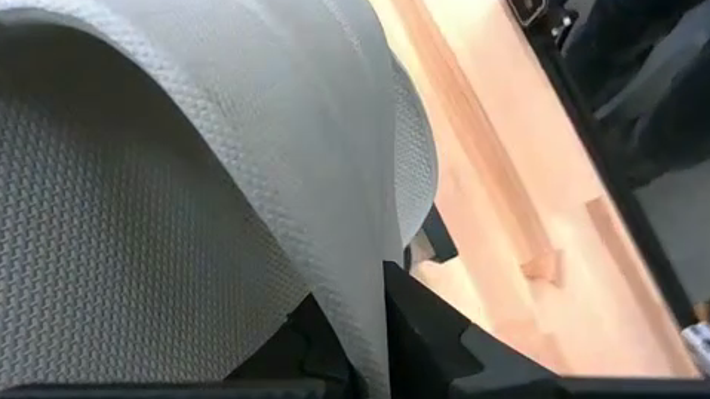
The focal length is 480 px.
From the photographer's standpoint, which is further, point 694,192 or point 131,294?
point 694,192

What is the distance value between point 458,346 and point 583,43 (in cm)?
128.9

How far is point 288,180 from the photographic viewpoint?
0.232ft

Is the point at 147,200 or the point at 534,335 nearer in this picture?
the point at 147,200

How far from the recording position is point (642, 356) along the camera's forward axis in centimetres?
42.2

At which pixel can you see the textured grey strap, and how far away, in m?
[107,163], 0.113 m

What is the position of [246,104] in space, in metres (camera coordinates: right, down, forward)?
(-0.016, -0.014, 0.071)

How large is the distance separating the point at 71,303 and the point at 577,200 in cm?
41.8

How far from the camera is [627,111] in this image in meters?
1.23

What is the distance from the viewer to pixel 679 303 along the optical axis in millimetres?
426

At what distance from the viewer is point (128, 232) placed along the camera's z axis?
12.0 cm

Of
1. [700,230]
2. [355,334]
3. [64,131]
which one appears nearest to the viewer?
[355,334]

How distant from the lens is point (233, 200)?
0.13 metres

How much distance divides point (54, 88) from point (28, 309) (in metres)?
0.05

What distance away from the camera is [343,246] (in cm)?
8.0

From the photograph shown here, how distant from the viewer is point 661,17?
3.146ft

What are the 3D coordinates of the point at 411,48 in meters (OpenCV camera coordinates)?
(0.051, -0.139, 0.447)

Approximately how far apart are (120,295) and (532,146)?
39.4 cm
